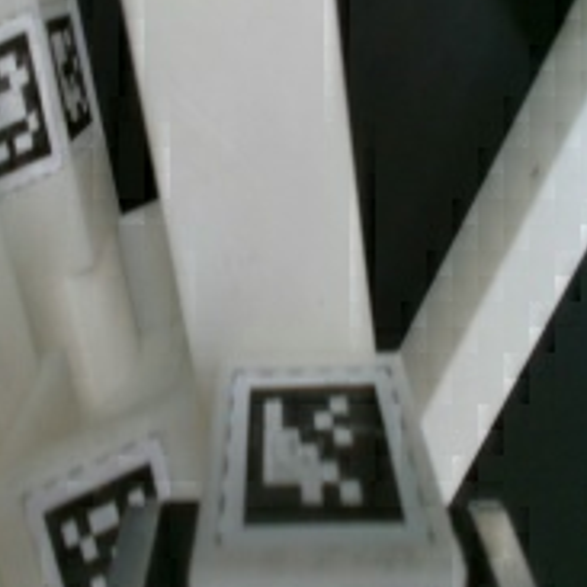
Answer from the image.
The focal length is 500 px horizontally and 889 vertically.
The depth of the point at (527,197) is 16.0 centimeters.
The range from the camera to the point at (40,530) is 9.2 centimeters.
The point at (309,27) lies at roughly 8.1 centimeters from the camera.
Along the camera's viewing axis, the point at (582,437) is 20.9 centimeters out.
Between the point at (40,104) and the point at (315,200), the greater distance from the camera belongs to the point at (40,104).
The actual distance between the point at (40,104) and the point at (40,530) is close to 8.3 centimeters.
